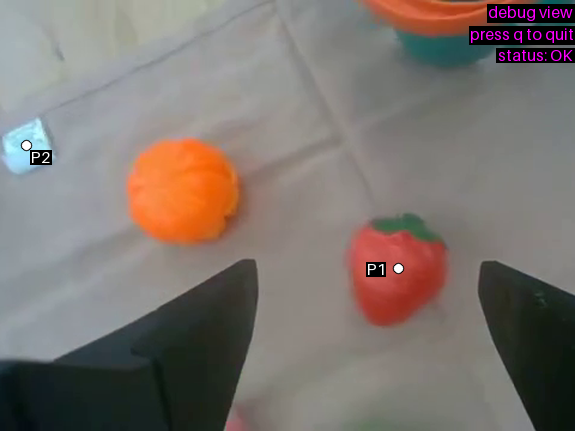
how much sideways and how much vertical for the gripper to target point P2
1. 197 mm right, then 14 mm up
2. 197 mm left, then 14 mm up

2.

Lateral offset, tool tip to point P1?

12 mm right

